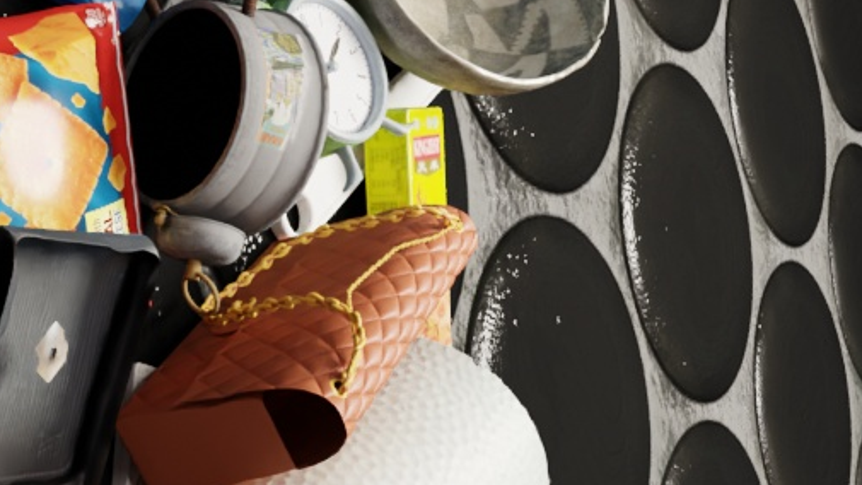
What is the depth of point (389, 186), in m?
0.838
